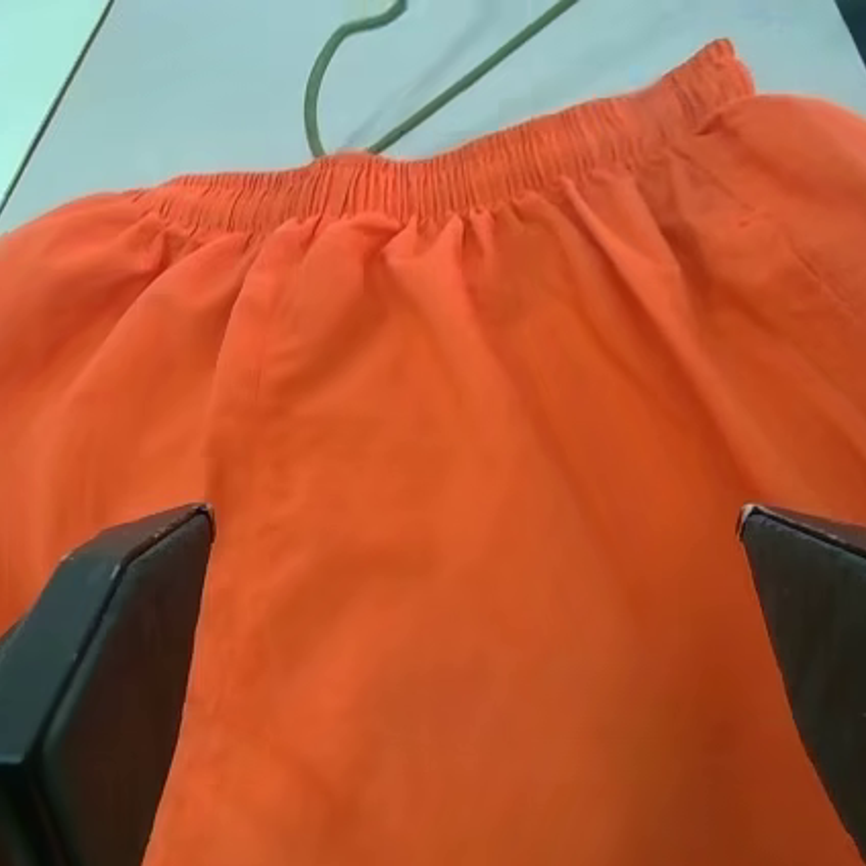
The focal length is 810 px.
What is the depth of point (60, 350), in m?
0.241
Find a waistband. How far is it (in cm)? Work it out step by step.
Pixel: (607, 133)
Endpoints: (191, 228), (753, 86)
Span in pixels = sqrt((753 - 191)^2 + (228 - 86)^2) = 580 px
Actual span ≈ 17.7 cm
Depth = focal length * actual span / span in pixels = 810 * 17.7 / 580 = 24.7 cm
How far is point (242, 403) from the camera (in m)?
0.216
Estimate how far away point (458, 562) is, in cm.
18.4
